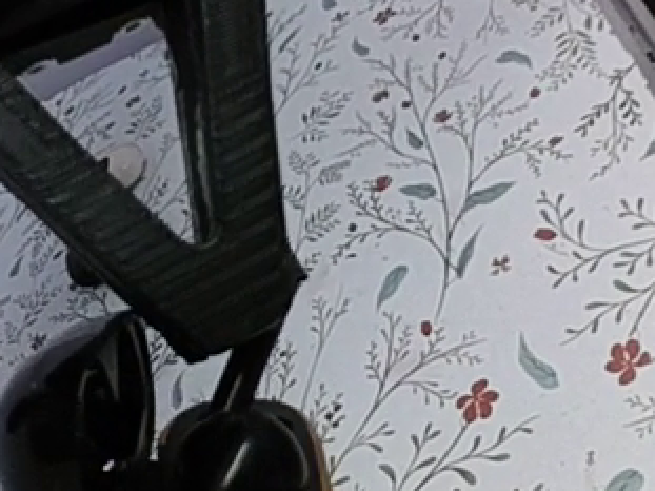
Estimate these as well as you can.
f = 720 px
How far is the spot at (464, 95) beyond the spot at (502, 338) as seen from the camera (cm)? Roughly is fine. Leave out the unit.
12

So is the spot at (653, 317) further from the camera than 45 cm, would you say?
No.

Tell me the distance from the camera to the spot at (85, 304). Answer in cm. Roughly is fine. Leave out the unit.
46

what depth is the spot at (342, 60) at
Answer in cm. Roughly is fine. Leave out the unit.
51

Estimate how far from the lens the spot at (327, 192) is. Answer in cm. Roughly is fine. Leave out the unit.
42

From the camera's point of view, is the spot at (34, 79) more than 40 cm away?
Yes.

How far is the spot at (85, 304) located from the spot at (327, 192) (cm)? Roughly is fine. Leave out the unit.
18

